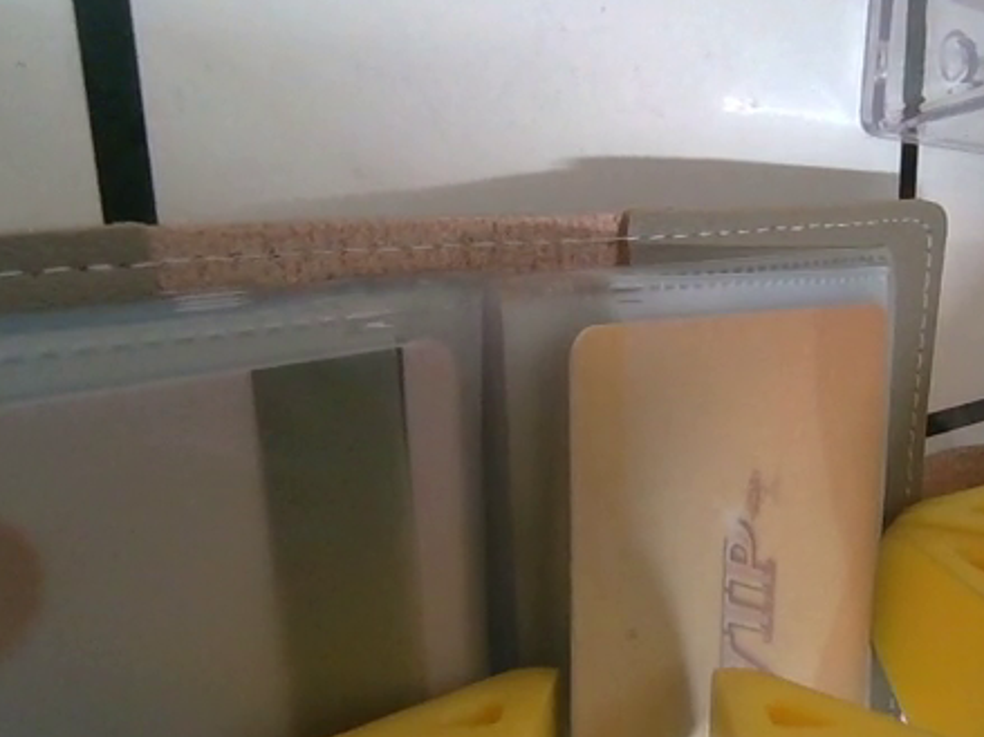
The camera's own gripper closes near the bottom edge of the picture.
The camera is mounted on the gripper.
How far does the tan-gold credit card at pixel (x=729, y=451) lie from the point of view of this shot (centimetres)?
around 9.6 cm
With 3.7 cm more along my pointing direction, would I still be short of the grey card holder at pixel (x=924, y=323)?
yes
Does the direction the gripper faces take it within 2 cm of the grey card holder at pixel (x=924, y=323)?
no
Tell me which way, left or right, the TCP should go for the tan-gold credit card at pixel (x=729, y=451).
right
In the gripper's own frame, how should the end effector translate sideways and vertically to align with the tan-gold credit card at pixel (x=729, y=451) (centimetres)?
right: 1.0 cm and up: 2.3 cm
